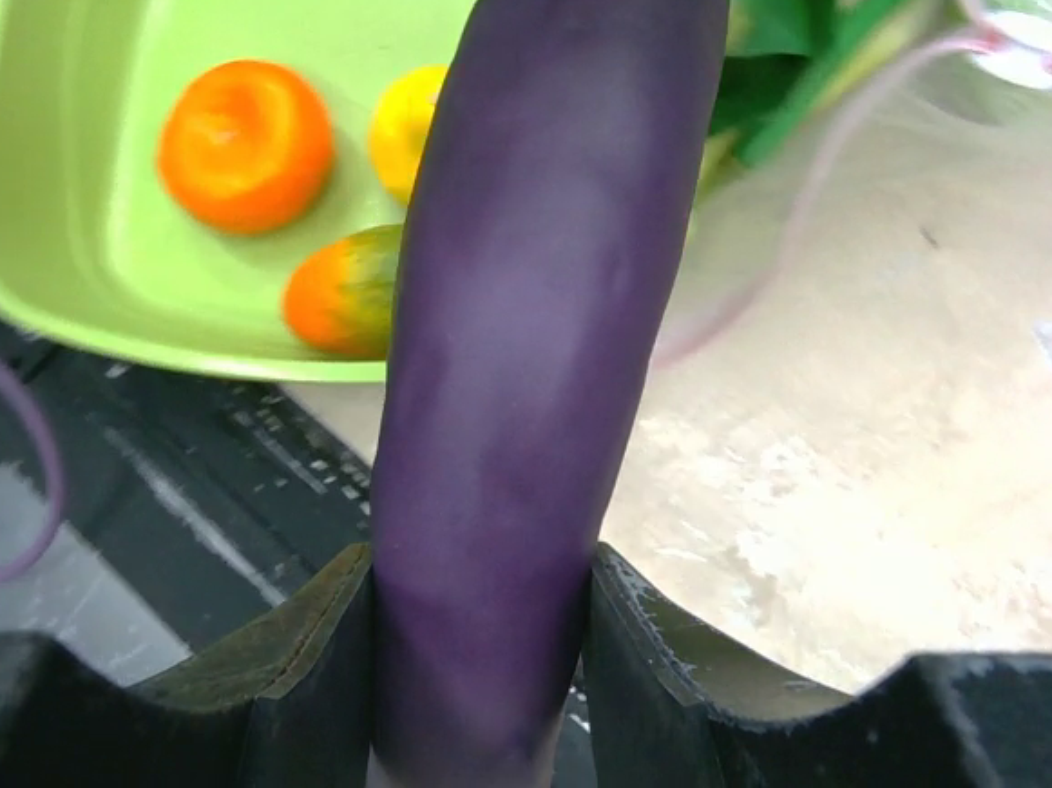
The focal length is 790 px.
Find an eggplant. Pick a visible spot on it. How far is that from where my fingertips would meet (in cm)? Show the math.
Where the fingertips would meet: pixel (481, 557), depth ≈ 14.6 cm
Eggplant: pixel (551, 200), depth ≈ 11.6 cm
Ahead = object depth - fingertip depth = 11.6 - 14.6 = -3.0 cm
Right of the fingertips ≈ 1.1 cm
Down from the fingertips ≈ -6.0 cm
Straight-line distance = √(ahead² + right² + down²) = √((-3.0)² + 1.1² + (-6.0)²) = 6.8 cm
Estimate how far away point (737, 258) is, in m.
0.384
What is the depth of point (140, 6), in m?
0.427
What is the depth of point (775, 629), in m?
0.357
